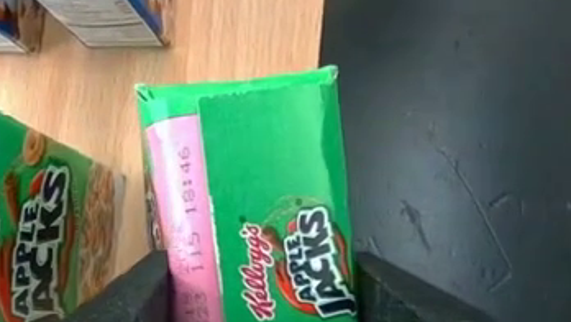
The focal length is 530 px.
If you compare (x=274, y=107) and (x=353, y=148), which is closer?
(x=274, y=107)

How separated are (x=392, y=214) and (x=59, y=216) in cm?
16.8

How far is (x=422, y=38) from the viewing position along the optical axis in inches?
11.51

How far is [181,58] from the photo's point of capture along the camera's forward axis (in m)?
0.24

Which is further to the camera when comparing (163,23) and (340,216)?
(163,23)

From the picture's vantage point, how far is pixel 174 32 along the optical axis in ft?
0.81

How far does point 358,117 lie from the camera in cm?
28.5

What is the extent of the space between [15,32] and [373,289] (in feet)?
0.66

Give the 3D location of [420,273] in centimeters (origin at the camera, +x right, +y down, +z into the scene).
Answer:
(6.6, 5.6, 27.2)

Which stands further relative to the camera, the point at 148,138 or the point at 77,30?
the point at 77,30

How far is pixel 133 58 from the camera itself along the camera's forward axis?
244 millimetres

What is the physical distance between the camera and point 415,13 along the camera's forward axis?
29.5 cm

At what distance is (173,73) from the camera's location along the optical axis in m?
0.24

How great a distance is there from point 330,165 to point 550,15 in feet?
0.80

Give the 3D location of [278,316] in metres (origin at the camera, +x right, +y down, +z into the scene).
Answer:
(-0.002, 0.027, 0.092)

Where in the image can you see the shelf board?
(243, 12)

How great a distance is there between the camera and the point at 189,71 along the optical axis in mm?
244

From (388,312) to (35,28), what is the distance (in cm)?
21.9
